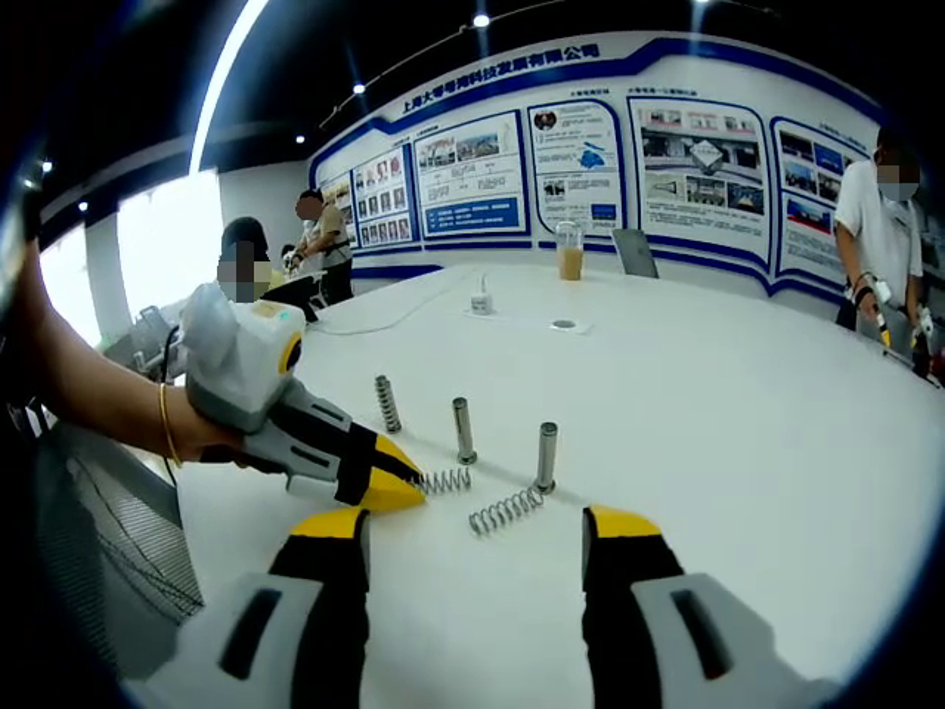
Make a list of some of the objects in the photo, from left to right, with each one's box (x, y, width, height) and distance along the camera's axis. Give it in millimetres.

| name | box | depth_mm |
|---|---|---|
| laptop | [260, 275, 66, 48] | 671 |
| metal pin | [452, 397, 25, 68] | 247 |
| white power adapter | [471, 275, 22, 41] | 586 |
| metal pin | [533, 422, 25, 73] | 209 |
| laptop | [613, 229, 46, 49] | 1081 |

